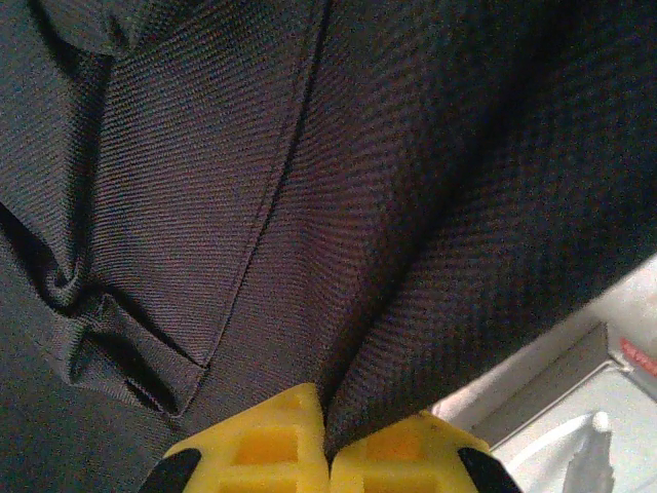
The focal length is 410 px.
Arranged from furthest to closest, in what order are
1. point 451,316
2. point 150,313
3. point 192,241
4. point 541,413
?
point 150,313 → point 192,241 → point 541,413 → point 451,316

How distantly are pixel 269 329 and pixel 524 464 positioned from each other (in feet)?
0.365

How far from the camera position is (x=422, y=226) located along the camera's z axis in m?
0.065

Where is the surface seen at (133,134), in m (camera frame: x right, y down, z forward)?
(-0.080, -0.048, 0.166)

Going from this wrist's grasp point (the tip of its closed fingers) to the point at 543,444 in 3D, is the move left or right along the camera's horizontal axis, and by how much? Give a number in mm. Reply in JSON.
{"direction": "right", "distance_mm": 78}

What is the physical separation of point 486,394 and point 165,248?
6.39 inches

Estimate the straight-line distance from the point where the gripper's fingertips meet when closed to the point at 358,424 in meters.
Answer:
0.029

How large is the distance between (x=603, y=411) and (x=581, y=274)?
11.6 centimetres

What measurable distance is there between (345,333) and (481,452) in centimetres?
2.8

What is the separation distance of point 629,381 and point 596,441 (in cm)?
2.5

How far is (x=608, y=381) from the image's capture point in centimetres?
13.1

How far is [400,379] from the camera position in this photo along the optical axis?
0.061m

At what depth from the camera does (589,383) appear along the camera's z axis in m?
0.135

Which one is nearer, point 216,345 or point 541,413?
point 541,413

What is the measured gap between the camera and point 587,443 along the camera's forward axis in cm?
13.8

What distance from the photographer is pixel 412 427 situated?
0.070 metres

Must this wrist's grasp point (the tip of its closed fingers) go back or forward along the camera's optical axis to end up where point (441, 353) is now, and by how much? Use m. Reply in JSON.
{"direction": "back", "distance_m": 0.036}

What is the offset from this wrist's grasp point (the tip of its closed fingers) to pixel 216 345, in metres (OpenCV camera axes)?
(-0.051, 0.007, 0.087)

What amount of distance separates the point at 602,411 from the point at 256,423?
0.124m

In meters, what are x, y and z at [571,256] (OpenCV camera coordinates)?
(0.029, 0.001, 0.048)

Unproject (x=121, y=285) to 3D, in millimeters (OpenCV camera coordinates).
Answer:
(-102, 17, 197)

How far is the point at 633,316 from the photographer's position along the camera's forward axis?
0.151 metres

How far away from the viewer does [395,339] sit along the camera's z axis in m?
0.064

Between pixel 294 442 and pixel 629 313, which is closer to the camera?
pixel 294 442

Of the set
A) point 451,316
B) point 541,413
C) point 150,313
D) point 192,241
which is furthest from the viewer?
point 150,313

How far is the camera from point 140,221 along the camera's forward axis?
178mm

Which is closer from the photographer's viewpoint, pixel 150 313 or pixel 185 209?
pixel 185 209
